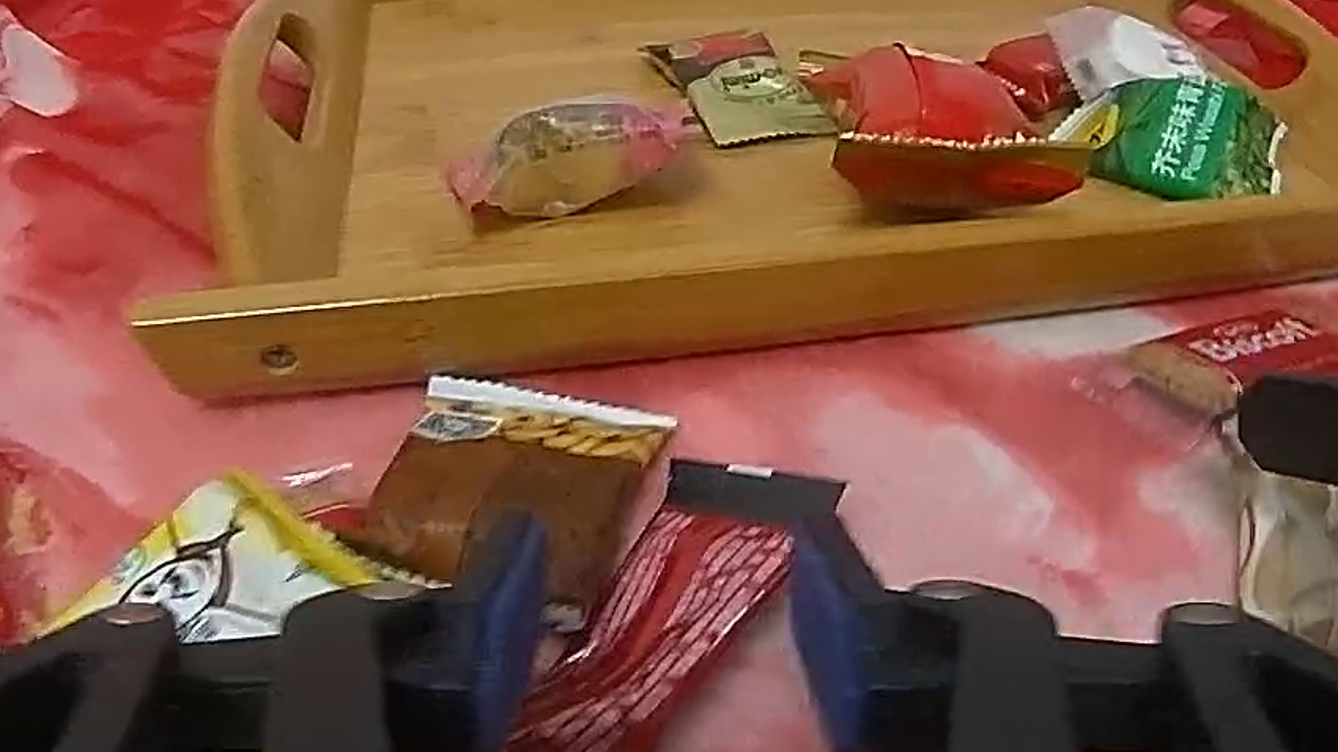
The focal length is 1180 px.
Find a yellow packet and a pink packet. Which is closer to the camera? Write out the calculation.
Yellow packet: at (210, 568), depth ≈ 18.5 cm
Pink packet: at (564, 159), depth ≈ 29.1 cm
Comparison: 18.5 < 29.1
Closer: yellow packet
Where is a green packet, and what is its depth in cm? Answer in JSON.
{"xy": [1181, 137], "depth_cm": 31.1}
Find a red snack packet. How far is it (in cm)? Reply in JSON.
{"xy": [699, 601], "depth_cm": 19.6}
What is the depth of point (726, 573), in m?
0.201
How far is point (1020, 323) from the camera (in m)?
0.277
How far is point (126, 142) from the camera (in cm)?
36.2
